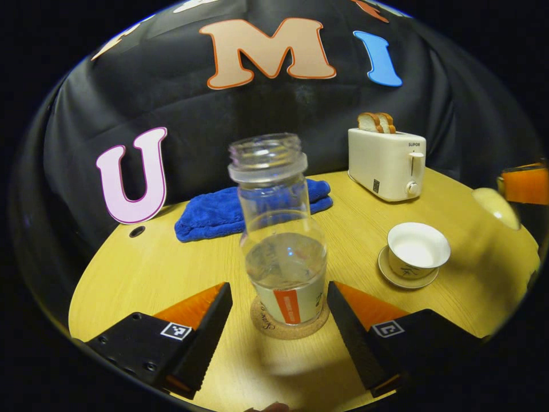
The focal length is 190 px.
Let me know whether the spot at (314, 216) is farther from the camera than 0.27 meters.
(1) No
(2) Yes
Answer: (2) Yes
